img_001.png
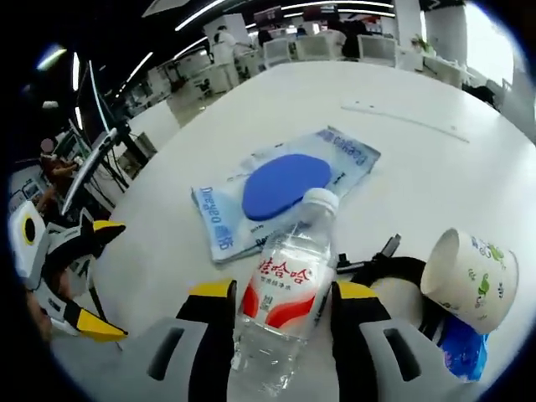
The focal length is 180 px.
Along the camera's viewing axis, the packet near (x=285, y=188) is 0.194 meters out.
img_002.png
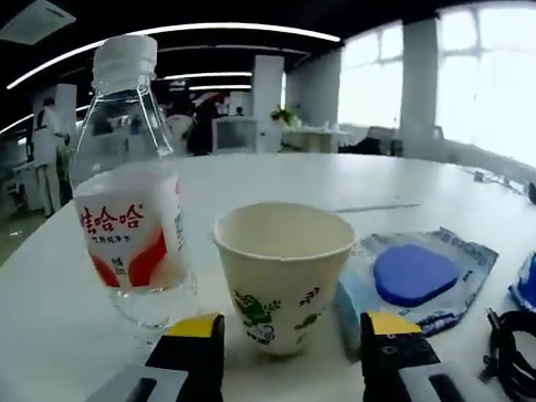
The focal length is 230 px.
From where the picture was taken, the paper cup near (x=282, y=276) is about 0.097 meters away.
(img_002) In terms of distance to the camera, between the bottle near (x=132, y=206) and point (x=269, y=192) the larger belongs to point (x=269, y=192).
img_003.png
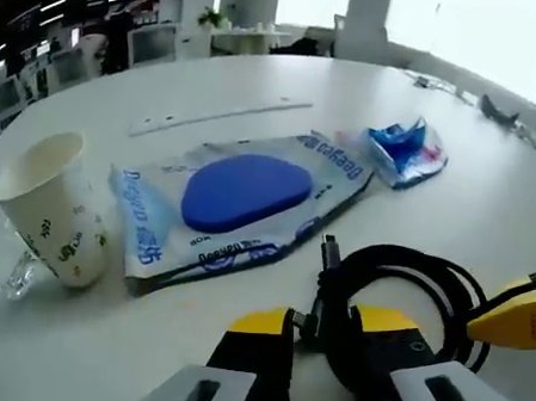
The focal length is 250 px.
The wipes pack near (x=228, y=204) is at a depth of 0.184 meters.
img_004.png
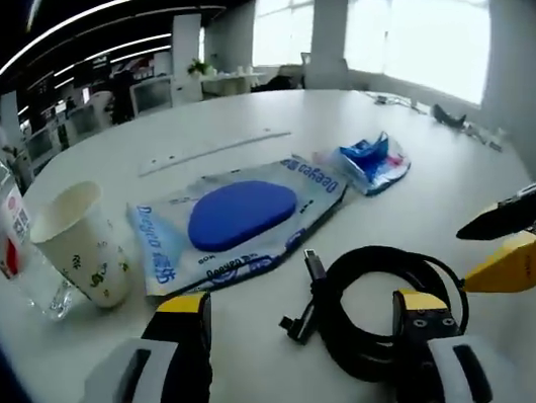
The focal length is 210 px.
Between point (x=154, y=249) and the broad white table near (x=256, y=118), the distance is 0.454 meters.
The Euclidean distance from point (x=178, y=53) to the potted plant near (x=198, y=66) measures 2.359 meters.
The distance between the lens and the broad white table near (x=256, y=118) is 0.526 meters.
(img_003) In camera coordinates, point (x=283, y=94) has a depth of 0.443 meters.
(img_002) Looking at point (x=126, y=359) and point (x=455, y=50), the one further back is point (x=455, y=50).
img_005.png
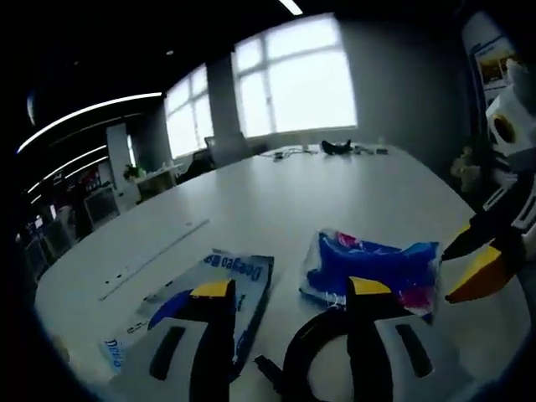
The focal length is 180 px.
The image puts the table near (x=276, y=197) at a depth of 0.436 meters.
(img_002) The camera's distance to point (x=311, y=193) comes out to 0.434 meters.
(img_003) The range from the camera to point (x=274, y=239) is 0.167 meters.
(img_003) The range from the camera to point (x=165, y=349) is 0.111 meters.
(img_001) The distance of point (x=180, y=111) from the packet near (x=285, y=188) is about 4.573 meters.
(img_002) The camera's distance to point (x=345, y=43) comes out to 3.754 meters.
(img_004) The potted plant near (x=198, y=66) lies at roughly 2.770 meters from the camera.
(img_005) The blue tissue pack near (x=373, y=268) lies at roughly 0.148 meters from the camera.
